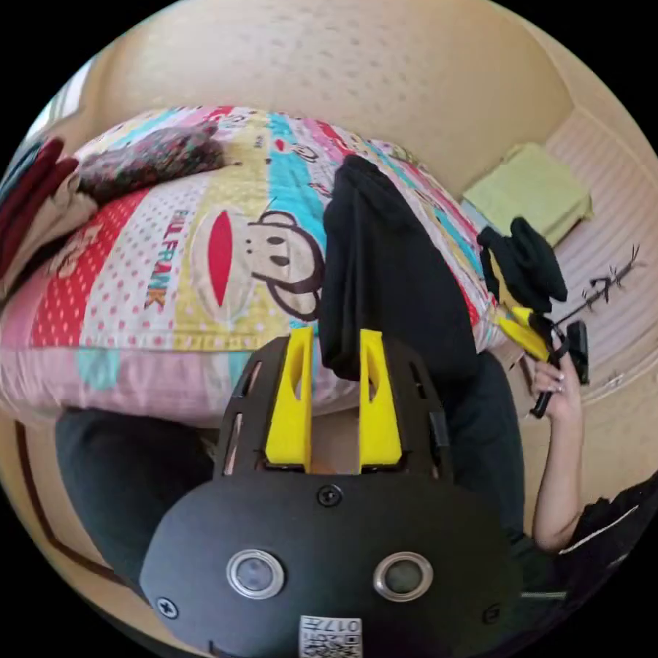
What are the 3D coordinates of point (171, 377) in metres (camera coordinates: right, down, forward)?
(-0.155, 0.046, 0.166)

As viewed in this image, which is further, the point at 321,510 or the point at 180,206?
the point at 180,206

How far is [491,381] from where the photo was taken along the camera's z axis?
365 mm

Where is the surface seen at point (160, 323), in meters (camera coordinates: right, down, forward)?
(-0.168, -0.006, 0.165)

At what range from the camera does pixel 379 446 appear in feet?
0.205

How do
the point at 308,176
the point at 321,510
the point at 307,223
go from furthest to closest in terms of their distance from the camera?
the point at 308,176 > the point at 307,223 > the point at 321,510

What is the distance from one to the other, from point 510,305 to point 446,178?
5.979 ft

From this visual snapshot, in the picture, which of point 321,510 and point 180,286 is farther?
point 180,286

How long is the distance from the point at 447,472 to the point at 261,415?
7.1 centimetres

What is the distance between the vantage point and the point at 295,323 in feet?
0.730

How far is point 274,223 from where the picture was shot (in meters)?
0.297

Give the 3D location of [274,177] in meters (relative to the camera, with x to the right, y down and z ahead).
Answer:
(-0.127, -0.347, 0.391)

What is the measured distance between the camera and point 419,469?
0.054 metres

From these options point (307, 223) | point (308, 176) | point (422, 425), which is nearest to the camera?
point (422, 425)

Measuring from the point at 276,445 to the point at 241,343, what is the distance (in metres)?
0.157

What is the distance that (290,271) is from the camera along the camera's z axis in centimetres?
25.7

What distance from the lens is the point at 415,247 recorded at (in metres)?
0.379

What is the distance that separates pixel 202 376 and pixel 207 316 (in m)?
0.061

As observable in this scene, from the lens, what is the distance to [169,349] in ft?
0.540

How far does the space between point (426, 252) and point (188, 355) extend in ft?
1.440

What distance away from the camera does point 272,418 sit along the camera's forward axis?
0.073 m

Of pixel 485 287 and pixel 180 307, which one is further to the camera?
pixel 485 287

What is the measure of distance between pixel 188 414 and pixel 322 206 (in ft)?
1.397
